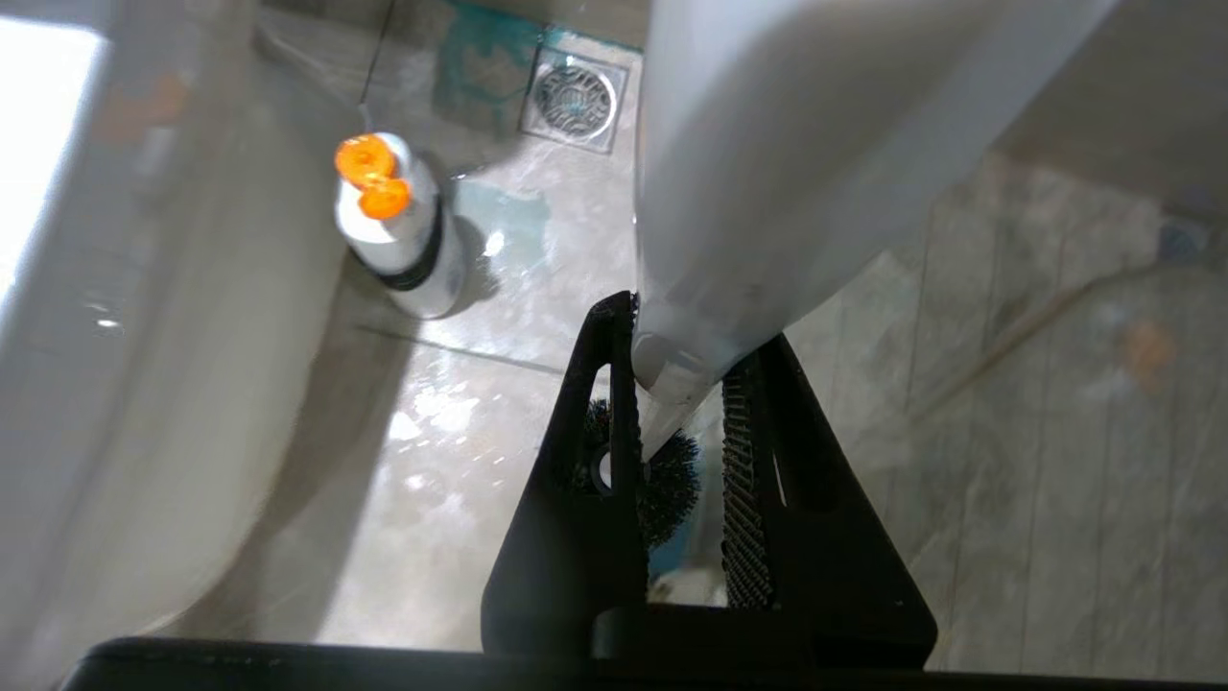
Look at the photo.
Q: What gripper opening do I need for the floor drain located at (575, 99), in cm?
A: It measures about 10.1 centimetres.
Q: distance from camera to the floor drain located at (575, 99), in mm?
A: Maybe 657 millimetres.
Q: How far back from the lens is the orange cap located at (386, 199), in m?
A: It's roughly 0.347 metres from the lens.
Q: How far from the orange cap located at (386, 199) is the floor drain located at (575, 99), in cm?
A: They're about 36.7 centimetres apart.
